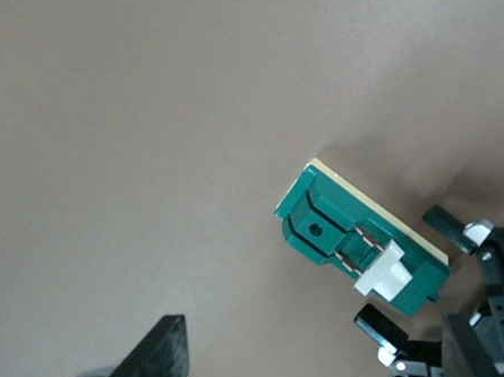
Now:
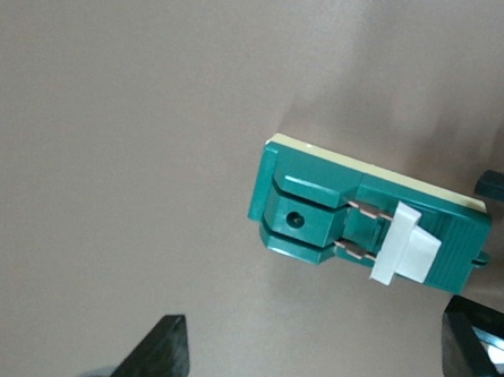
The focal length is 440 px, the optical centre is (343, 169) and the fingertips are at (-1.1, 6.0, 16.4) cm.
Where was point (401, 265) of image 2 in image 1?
[379, 284]
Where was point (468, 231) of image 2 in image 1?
[431, 275]
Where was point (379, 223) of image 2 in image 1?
[372, 250]
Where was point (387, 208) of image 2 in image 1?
[381, 241]
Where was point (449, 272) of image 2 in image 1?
[410, 299]
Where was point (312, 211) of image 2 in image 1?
[330, 227]
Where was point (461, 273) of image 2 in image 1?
[418, 303]
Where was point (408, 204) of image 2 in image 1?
[397, 243]
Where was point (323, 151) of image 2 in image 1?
[346, 183]
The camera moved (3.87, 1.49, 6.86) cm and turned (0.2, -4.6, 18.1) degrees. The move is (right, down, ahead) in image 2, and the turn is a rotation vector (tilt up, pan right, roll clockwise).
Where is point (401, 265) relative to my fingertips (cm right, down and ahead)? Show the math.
Match in image 1: (379, 284)
Lens distortion: small
With the camera's turn undone = (379, 284) rotated by (-0.2, 4.6, -18.1) degrees = (449, 264)
Parallax in x = 449 − 401 = 48 px
Pixels from centre = 449 − 343 = 106 px
Depth = (focal length × move right − pixels from centre × move ahead) ÷ parallax = (440 × 3.87 − 106 × 6.86) ÷ 48 = (1702.8 − 727.16) ÷ 48 = 975.64 ÷ 48 = 20.3 cm
Right of the camera = (x − centre x) × depth ÷ focal length = (401 − 343) × 20.3 ÷ 440 = 2.7 cm
Down from the camera = (y − centre y) × depth ÷ focal length = (265 − 169) × 20.3 ÷ 440 = 4.4 cm
From the fingertips = (right, down, depth) − fingertips = (2.7, 4.4, 20.3) − (-1.1, 6.0, 16.4) = (3.8, -1.6, 3.9) cm
Between the fingers? no
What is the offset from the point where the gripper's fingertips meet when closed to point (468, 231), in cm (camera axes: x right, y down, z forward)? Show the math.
Match in image 1: (431, 275)
Lens distortion: small
With the camera's turn undone = (431, 275) rotated by (-0.2, 4.6, -18.1) degrees = (498, 240)
Parallax in x = 498 − 468 = 30 px
Pixels from centre = 498 − 343 = 155 px
Depth = (focal length × move right − pixels from centre × move ahead) ÷ parallax = (440 × 3.87 − 155 × 6.86) ÷ 30 = (1702.8 − 1063.3) ÷ 30 = 639.5 ÷ 30 = 21.3 cm
Right of the camera = (x − centre x) × depth ÷ focal length = (468 − 343) × 21.3 ÷ 440 = 6.1 cm
Down from the camera = (y − centre y) × depth ÷ focal length = (231 − 169) × 21.3 ÷ 440 = 3.0 cm
From the fingertips = (right, down, depth) − fingertips = (6.1, 3.0, 21.3) − (-1.1, 6.0, 16.4) = (7.2, -3.0, 4.9) cm
Between the fingers? no
